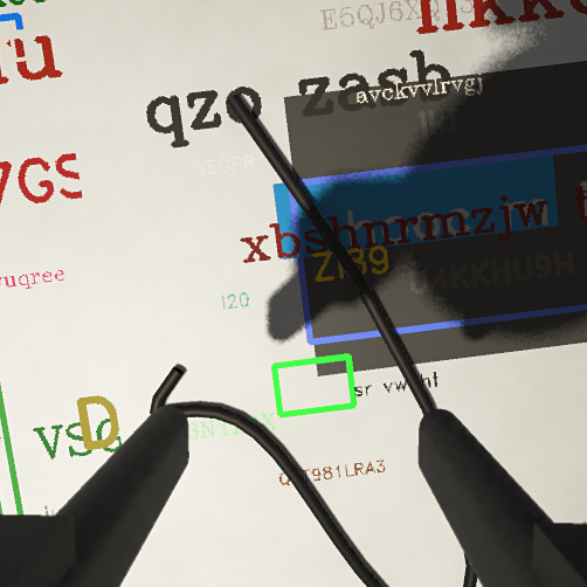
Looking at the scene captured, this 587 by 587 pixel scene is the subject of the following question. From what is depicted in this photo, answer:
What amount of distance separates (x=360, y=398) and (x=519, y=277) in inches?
3.50

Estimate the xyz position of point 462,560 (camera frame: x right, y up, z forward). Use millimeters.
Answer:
(79, -125, 224)

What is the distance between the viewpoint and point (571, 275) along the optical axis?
0.216 meters

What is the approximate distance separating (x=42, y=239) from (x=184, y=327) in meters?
0.072

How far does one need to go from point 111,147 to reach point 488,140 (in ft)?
0.533

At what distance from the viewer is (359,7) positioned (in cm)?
20.7

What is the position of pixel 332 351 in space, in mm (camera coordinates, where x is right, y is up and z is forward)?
(18, -26, 216)

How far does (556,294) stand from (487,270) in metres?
0.033

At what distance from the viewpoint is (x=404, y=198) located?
21.2 cm

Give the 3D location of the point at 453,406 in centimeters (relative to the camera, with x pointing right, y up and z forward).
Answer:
(7.2, -5.1, 21.9)

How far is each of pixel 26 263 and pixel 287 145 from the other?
124 mm

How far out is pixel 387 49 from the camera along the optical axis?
0.208 metres

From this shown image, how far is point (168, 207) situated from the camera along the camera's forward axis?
21.1 cm

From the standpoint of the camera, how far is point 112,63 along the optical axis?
0.207 metres

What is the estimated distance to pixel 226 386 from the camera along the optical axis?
0.217m

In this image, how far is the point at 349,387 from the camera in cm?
21.8

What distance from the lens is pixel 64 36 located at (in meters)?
0.206

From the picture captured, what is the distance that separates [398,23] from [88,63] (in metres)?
0.132
